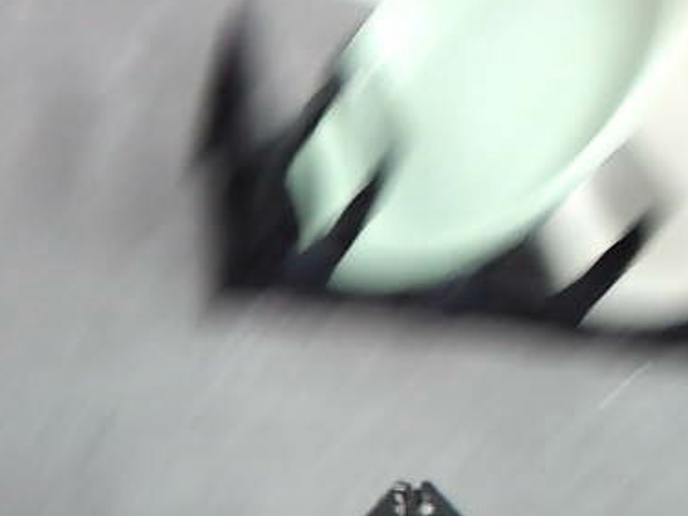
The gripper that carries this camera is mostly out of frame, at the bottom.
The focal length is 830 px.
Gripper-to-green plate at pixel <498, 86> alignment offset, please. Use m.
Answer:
Shift 0.039 m right and 0.049 m up.
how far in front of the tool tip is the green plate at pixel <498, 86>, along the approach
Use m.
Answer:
Close to 0.277 m.
